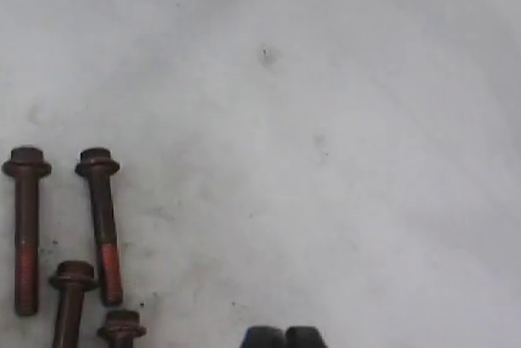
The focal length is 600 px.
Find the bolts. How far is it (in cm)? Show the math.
Position in the image: (26, 235)
Edges: (26, 147), (26, 316)
Size in the image = 316 - 147 = 169 px
Physical size: about 7.6 cm
Depth = focal length * physical size / size in the image = 600 * 7.6 / 169 = 27.0 cm
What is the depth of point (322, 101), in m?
0.379
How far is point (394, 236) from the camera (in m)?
0.356
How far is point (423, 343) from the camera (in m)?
0.331
